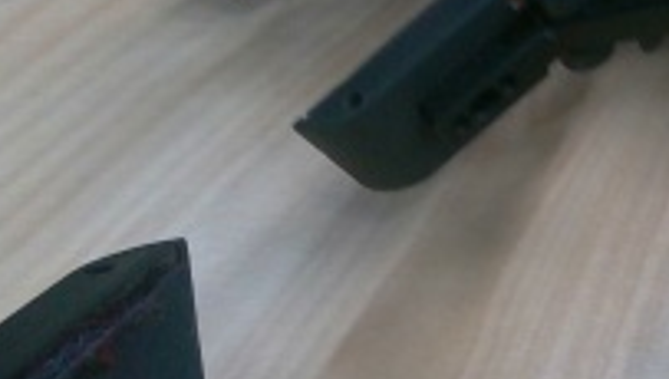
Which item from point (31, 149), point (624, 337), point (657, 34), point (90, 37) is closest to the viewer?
point (657, 34)

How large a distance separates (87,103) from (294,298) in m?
0.072

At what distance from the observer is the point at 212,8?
0.207 meters

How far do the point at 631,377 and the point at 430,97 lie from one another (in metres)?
0.070

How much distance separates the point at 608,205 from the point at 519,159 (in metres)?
0.025

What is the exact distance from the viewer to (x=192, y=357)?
0.086m

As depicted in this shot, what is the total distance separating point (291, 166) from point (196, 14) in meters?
0.060

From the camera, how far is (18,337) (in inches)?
2.74

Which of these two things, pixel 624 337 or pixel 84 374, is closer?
pixel 84 374

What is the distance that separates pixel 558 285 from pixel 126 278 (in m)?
0.099

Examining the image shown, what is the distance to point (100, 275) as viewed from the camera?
0.082 m

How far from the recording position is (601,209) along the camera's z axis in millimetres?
163

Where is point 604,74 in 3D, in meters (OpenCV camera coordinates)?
(0.077, -0.033, 0.197)

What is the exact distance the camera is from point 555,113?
0.185 meters

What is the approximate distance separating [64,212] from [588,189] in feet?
0.382

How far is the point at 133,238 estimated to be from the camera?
155 mm

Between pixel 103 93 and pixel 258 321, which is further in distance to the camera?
pixel 103 93

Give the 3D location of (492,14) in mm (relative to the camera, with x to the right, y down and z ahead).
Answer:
(25, -27, 112)

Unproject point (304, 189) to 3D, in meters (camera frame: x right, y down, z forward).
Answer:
(-0.006, 0.000, 0.165)

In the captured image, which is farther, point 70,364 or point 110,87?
point 110,87

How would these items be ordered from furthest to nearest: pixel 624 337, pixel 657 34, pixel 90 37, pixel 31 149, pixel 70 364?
pixel 90 37 → pixel 31 149 → pixel 624 337 → pixel 657 34 → pixel 70 364

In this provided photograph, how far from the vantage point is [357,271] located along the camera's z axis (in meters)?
0.150

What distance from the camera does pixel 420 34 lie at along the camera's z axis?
11.4 centimetres
